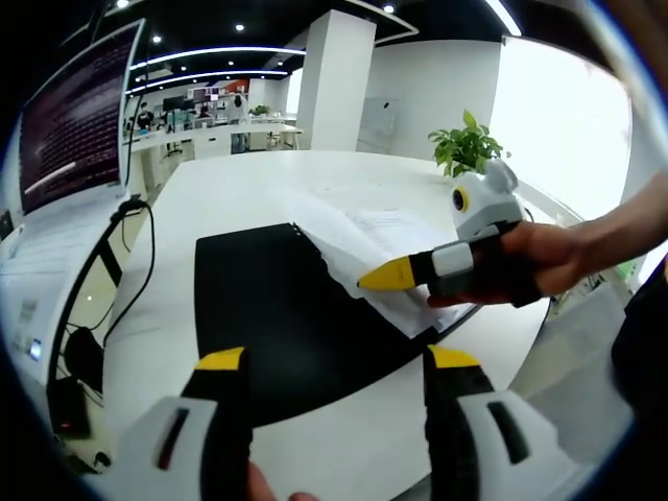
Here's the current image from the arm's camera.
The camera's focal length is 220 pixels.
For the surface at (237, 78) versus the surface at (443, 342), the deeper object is the surface at (237, 78).
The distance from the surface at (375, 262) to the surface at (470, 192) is 0.6ft.
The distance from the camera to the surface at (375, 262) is 1.1ft.
